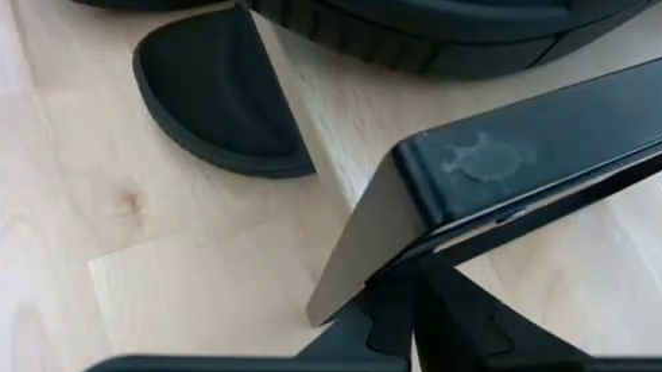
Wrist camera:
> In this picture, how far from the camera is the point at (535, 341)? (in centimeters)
It's 5.8 cm away.
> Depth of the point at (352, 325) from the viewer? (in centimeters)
Looks like 6.5 cm.
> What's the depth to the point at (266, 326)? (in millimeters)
212 mm.
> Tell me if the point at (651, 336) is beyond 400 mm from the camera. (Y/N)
N
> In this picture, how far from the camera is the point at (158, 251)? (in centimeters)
Looks like 21.9 cm.
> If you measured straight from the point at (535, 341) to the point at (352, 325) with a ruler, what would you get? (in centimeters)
Best guess: 2.6 cm.
